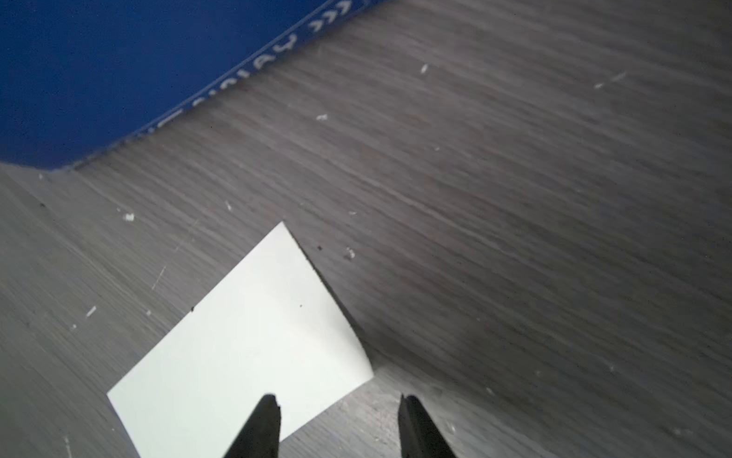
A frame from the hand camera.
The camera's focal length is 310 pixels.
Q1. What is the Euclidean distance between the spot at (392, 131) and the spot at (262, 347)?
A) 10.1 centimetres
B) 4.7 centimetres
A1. A)

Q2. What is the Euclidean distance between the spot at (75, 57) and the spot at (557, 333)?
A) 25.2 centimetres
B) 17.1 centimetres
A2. B)

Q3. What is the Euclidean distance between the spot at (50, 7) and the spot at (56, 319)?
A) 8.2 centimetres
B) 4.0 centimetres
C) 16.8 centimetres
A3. C)

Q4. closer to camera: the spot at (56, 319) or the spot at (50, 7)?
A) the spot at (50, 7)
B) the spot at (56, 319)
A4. A)

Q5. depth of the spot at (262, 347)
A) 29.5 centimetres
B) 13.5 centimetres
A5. B)

